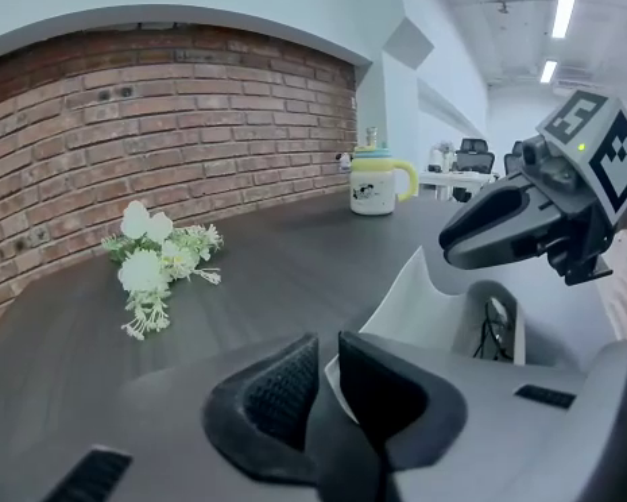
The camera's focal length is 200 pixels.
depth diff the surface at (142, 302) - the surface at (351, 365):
11.1cm
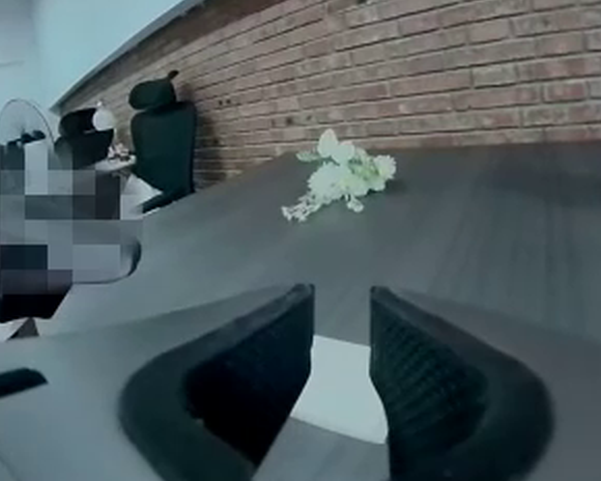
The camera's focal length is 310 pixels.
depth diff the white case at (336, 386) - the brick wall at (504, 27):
-32.9cm
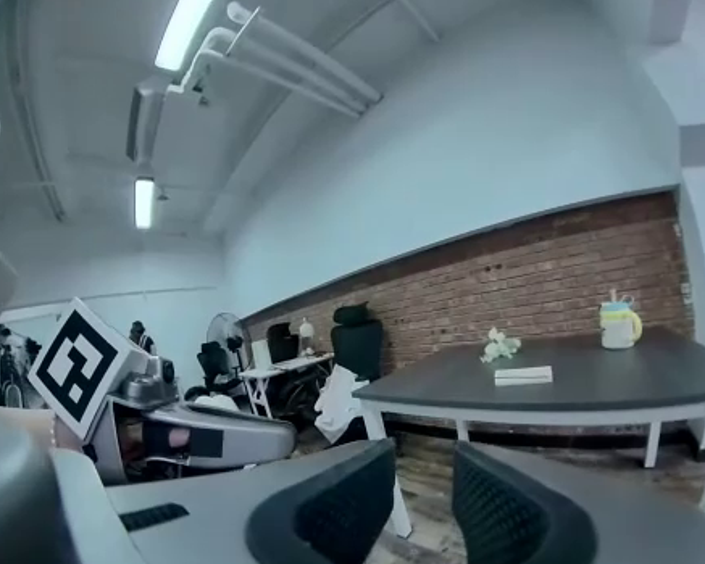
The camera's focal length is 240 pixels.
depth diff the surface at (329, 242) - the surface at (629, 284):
148.4cm
